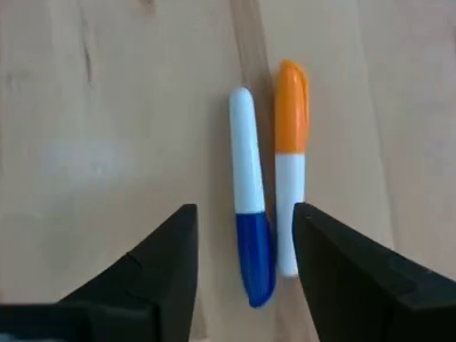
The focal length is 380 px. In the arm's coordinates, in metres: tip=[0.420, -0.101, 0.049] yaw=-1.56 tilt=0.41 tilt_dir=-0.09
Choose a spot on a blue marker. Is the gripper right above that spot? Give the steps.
Blue marker: at (247, 226)
Spot straight below the gripper: (237, 212)
Offset right in the picture ≈ 0.004 m
Offset up in the picture ≈ -0.005 m
Picture right, in the arm's axes = (cos(yaw), sin(yaw)) = (cos(-1.56), sin(-1.56)) = (0.011, -1.000)
Picture up, in the arm's axes = (-sin(yaw), cos(yaw)) = (1.000, 0.011)
Move = offset right * picture right + offset up * picture up = 0.004 * (0.011, -1.000) + (-0.005) * (1.000, 0.011) = (-0.005, -0.004) m
Target = tip + move = (0.420, -0.101) + (-0.005, -0.004) = (0.415, -0.105) m
Length of the move = sqrt((-0.005)^2 + (-0.004)^2) = 0.006 m
Lined up (within 0.02 m)? 0.006 < 0.02, so yes
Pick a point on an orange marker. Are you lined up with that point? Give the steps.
Orange marker: at (289, 156)
Spot straight below the gripper: (237, 212)
Offset right in the picture ≈ 0.021 m
Offset up in the picture ≈ 0.023 m
Picture right, in the arm's axes = (cos(yaw), sin(yaw)) = (cos(-1.56), sin(-1.56)) = (0.011, -1.000)
Picture up, in the arm's axes = (-sin(yaw), cos(yaw)) = (1.000, 0.011)
Move = offset right * picture right + offset up * picture up = 0.021 * (0.011, -1.000) + 0.023 * (1.000, 0.011) = (0.023, -0.021) m
Target = tip + move = (0.420, -0.101) + (0.023, -0.021) = (0.443, -0.122) m
Length of the move = sqrt(0.023^2 + (-0.021)^2) = 0.031 m
Lined up (within 0.02 m)? 0.031 >= 0.02, so no
